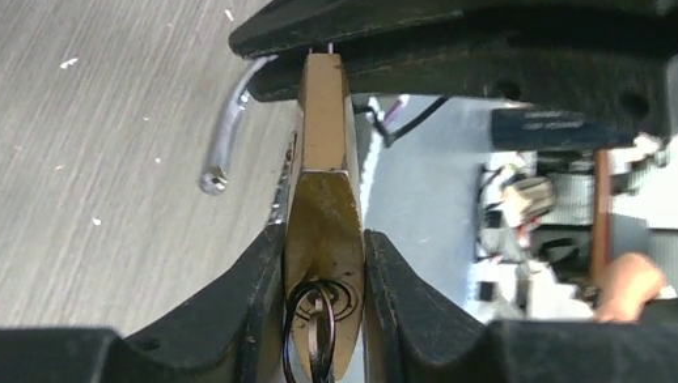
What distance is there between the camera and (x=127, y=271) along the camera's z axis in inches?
11.48

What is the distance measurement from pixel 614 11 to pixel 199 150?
25.7 centimetres

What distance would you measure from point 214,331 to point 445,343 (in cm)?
3.1

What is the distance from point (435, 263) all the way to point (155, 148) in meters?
0.444

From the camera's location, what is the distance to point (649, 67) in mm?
118

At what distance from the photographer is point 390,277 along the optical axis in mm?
104

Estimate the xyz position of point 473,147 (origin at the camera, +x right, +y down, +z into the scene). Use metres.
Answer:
(0.191, -0.064, 0.810)

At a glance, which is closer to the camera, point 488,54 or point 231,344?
point 231,344

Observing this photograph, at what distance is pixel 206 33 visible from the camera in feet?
1.111

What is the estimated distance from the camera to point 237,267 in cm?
10.9

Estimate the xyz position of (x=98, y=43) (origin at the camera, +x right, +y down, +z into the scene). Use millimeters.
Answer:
(-118, -73, 273)

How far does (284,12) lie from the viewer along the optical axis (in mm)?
168

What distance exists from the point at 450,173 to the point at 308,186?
2.099 ft

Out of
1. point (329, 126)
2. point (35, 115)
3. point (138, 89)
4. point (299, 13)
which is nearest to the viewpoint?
point (329, 126)

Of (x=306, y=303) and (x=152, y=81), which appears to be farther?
(x=152, y=81)

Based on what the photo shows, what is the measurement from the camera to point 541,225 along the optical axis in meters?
3.678

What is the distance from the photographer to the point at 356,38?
0.157 metres

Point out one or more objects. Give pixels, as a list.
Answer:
- shackle (231, 118)
